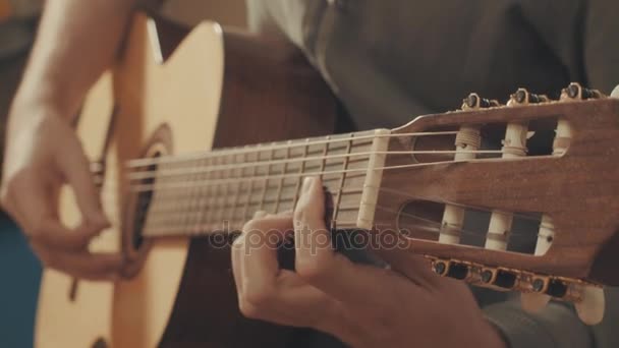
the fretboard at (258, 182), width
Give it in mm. 42 millimeters
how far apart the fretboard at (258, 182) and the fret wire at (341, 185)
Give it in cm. 10.9 centimeters
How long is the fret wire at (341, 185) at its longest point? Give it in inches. 2.1 inches
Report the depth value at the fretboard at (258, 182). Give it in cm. 69.5 centimeters
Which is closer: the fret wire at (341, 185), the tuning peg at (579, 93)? The tuning peg
